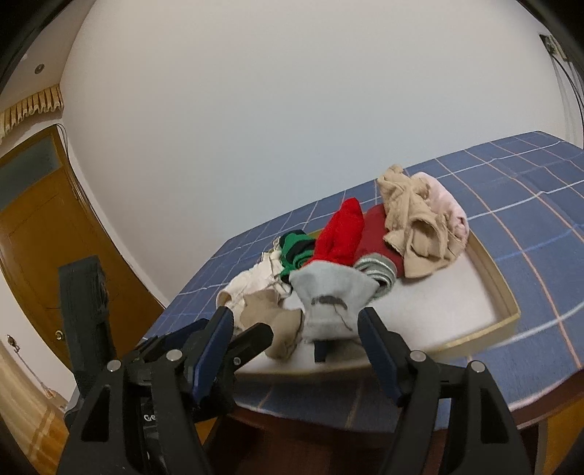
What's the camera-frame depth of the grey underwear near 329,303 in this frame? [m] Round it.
0.18 meters from the camera.
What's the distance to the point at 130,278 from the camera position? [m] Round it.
Around 1.33 meters.
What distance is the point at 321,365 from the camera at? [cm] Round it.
I'd estimate 19 centimeters.
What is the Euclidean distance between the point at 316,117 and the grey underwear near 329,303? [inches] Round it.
approx 20 inches
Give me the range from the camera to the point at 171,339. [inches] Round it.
It's about 7 inches away.
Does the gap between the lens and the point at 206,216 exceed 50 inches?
no
